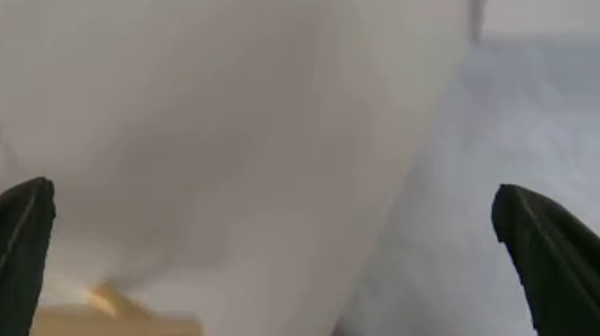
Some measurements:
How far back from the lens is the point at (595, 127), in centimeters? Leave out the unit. 75
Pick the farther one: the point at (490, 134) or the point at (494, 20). point at (490, 134)
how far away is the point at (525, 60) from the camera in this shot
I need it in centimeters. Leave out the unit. 79
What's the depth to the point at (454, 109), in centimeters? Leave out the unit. 79
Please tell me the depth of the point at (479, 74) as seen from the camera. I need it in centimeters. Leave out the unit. 80
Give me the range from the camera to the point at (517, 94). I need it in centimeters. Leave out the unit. 78
